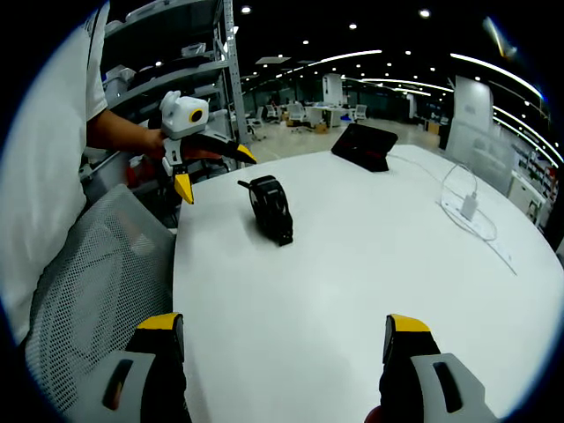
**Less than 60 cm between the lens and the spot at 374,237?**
yes

